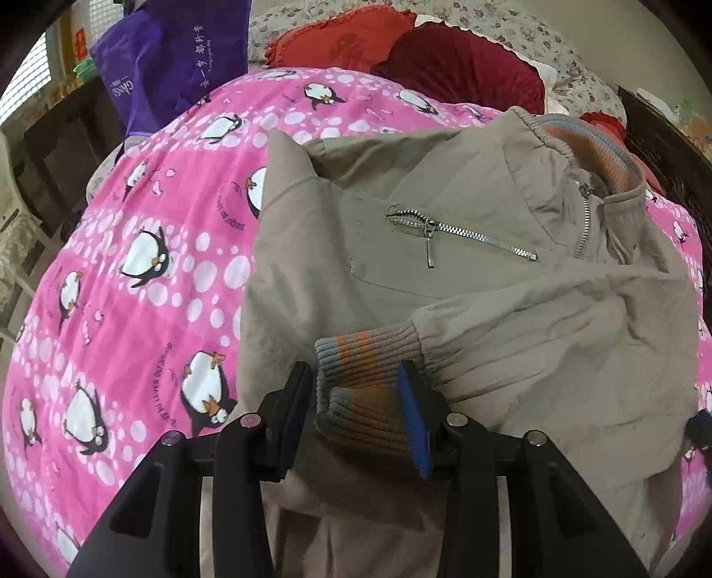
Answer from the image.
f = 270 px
Between pixel [349, 77] and pixel [502, 370], which is nearer the lens? -> pixel [502, 370]
Work out how far pixel [252, 439] is from the camera's viewpoint. [centimeters] Digits only. -> 6.7
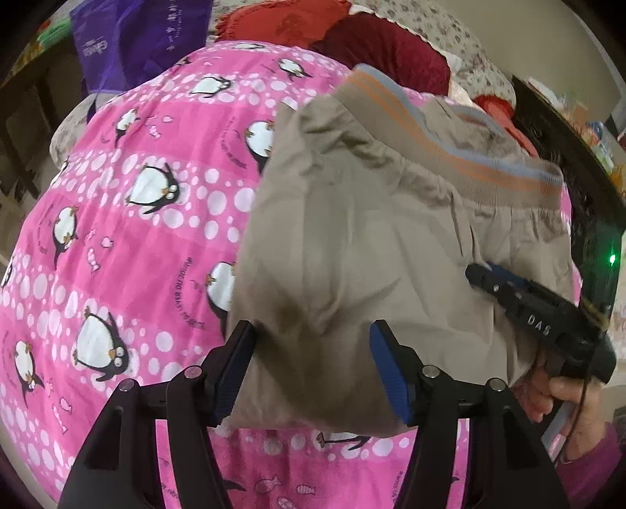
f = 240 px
Between pixel [252, 152] and pixel [396, 107], which is nearer the lens? -> pixel [396, 107]
Work out how far pixel [370, 179] is from the camera's viewpoint. [centimeters] Digits only. -> 17.7
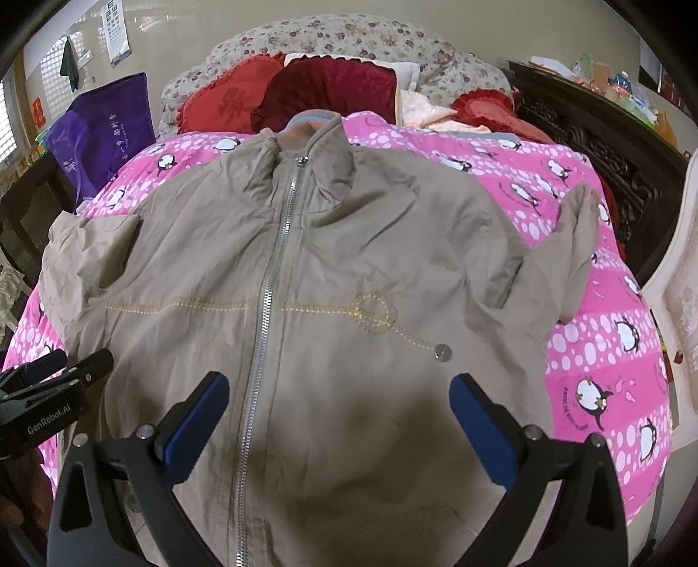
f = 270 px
Between pixel [301, 445] and pixel [184, 470], which is nearer the lens? -> pixel [184, 470]
Work out how far pixel [215, 168] is from the camera's viewpoint. [centimeters] Digits only. -> 25.7
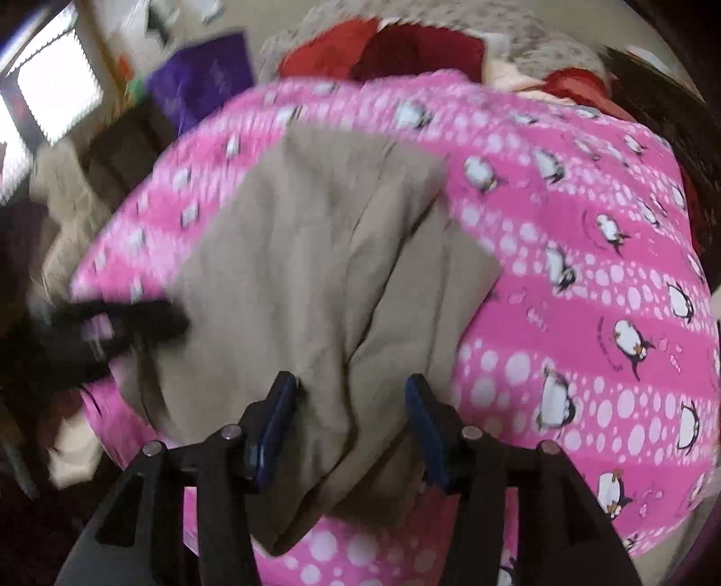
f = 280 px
Between pixel [415, 331] and pixel [316, 200], which is nearer the lens? -> pixel [415, 331]
Work out how far pixel [197, 282] is from the camera's viewpoint. [centimeters] Digits only. -> 17.7
